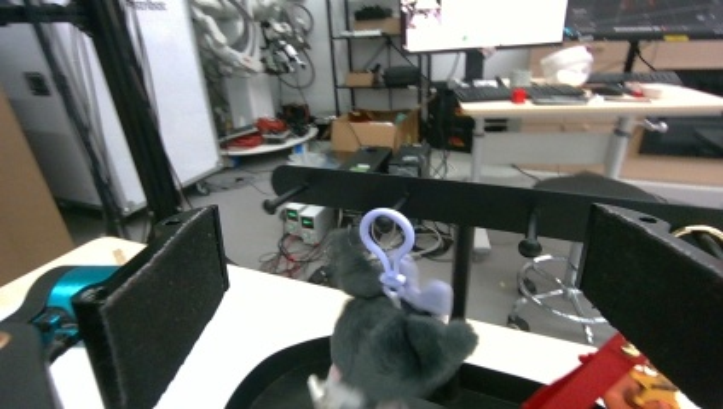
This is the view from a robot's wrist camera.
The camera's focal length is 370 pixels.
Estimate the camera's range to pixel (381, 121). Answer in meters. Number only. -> 2.686
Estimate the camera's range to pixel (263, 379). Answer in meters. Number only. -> 0.300
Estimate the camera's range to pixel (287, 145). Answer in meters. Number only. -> 2.713
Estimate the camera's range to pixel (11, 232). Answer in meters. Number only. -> 1.479
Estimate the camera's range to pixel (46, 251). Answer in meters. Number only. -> 1.606
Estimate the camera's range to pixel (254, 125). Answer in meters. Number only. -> 2.826
